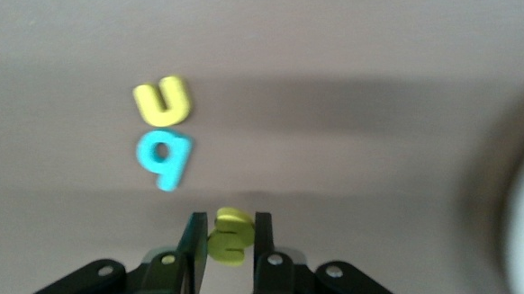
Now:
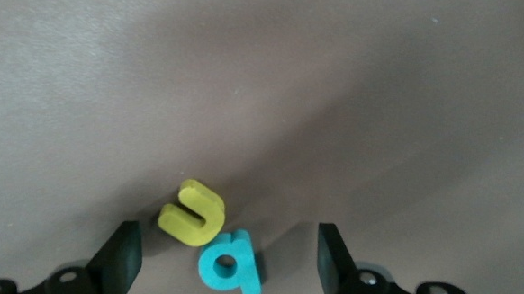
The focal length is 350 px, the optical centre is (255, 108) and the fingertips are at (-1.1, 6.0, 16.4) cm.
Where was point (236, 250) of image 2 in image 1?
[177, 145]
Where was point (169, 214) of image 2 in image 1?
[146, 89]
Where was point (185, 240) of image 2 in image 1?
[145, 115]
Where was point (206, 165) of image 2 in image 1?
[193, 72]
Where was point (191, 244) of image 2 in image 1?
[147, 120]
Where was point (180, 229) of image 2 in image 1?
[146, 105]
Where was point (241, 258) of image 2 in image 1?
[176, 154]
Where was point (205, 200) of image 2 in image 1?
[178, 94]
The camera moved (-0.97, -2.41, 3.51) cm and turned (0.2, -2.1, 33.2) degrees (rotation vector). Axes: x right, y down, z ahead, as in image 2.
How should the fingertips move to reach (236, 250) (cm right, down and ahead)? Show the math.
Match in image 1: (177, 145)
Lens distortion: small
Without the rotation = (177, 145) rotated by (-0.2, 2.1, -33.2) degrees = (223, 179)
Disparity in y = 179 - 250 = -71 px
Pixels from centre = 179 - 108 = 71 px
Depth = (focal length * move down - pixels from centre * move ahead) / disparity = (350 * (-2.41) - 71 * 3.51) / (-71) = (-843.5 - 249.21) / (-71) = -1092.71 / (-71) = 15.4 cm
Right of the camera = (x - centre x) * depth / focal length = (236 - 255) * 15.4 / 350 = -0.8 cm
Down from the camera = (y - centre y) * depth / focal length = (250 - 108) * 15.4 / 350 = 6.2 cm
From the fingertips = (right, down, depth) - fingertips = (-0.8, 6.2, 15.4) - (-1.1, 6.0, 16.4) = (0.3, 0.2, -1.0) cm
Between the fingers? yes
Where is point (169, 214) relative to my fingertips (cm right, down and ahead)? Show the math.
Match in image 1: (146, 89)
Lens distortion: small
Without the rotation = (146, 89) rotated by (-0.2, 2.1, -33.2) degrees = (167, 149)
Disparity in y = 149 - 214 = -65 px
Pixels from centre = 149 - 108 = 41 px
Depth = (focal length * move down - pixels from centre * move ahead) / disparity = (350 * (-2.41) - 41 * 3.51) / (-65) = (-843.5 - 143.91) / (-65) = -987.41 / (-65) = 15.2 cm
Right of the camera = (x - centre x) * depth / focal length = (169 - 255) * 15.2 / 350 = -3.7 cm
Down from the camera = (y - centre y) * depth / focal length = (214 - 108) * 15.2 / 350 = 4.6 cm
From the fingertips = (right, down, depth) - fingertips = (-3.7, 4.6, 15.2) - (-1.1, 6.0, 16.4) = (-2.6, -1.4, -1.2) cm
Between the fingers? maybe
